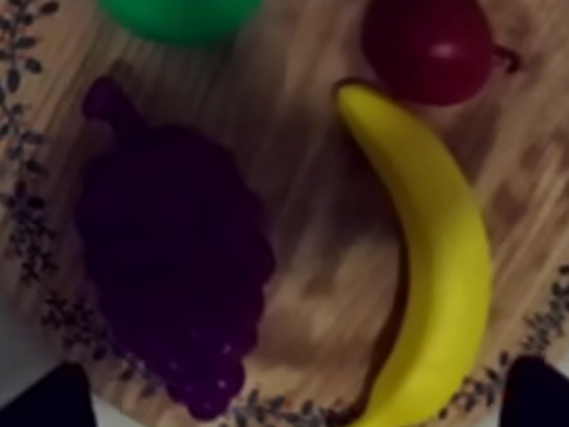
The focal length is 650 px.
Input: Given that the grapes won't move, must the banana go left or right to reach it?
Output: Left.
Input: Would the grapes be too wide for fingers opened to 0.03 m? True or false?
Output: True.
